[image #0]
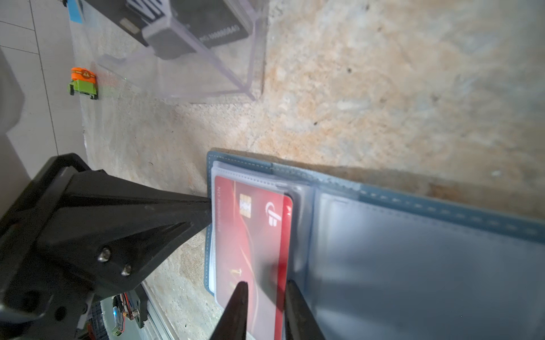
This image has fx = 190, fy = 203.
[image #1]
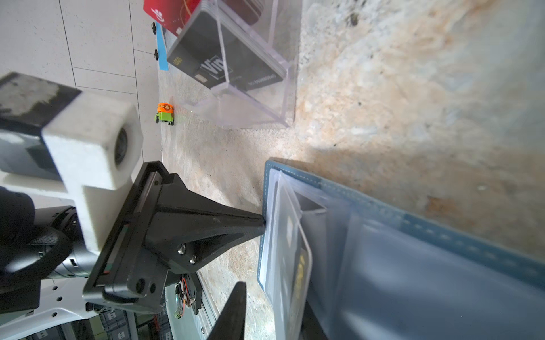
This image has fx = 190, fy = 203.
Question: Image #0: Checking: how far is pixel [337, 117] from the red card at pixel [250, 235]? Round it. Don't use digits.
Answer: seven centimetres

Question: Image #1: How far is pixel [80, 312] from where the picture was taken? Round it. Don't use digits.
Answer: twenty-eight centimetres

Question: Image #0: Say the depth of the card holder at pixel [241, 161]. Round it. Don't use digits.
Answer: eleven centimetres

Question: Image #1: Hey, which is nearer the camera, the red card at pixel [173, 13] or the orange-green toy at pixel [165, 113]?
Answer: the red card

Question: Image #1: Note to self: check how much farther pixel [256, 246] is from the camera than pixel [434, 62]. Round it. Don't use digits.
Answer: eleven centimetres

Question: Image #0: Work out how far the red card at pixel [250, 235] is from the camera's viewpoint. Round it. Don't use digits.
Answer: ten centimetres

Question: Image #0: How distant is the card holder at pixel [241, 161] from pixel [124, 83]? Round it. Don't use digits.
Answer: twenty-one centimetres

